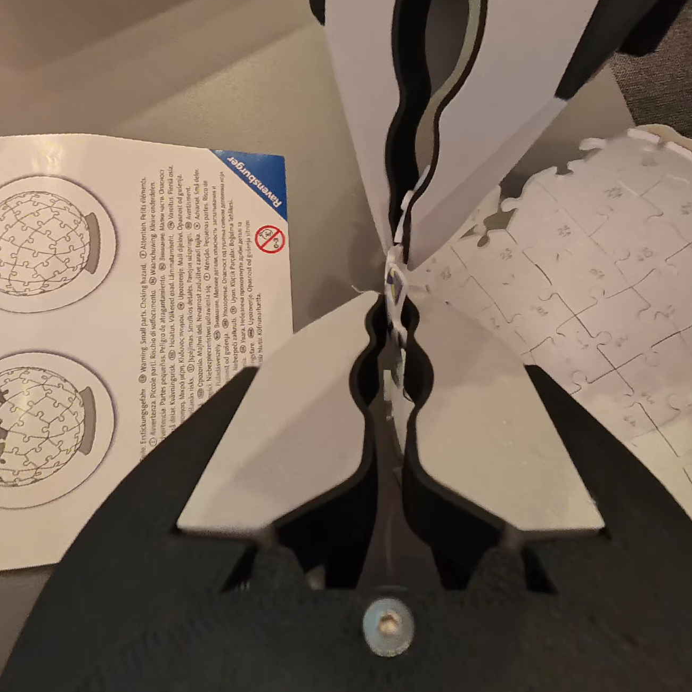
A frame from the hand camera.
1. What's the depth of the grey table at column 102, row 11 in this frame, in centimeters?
18.1 cm
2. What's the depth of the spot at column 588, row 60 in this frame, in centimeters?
7.5 cm
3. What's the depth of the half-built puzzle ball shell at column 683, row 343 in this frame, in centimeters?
14.1 cm
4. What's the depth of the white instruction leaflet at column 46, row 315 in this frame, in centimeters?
16.4 cm
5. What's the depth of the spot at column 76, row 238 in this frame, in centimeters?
16.8 cm
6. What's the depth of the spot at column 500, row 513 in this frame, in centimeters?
6.4 cm
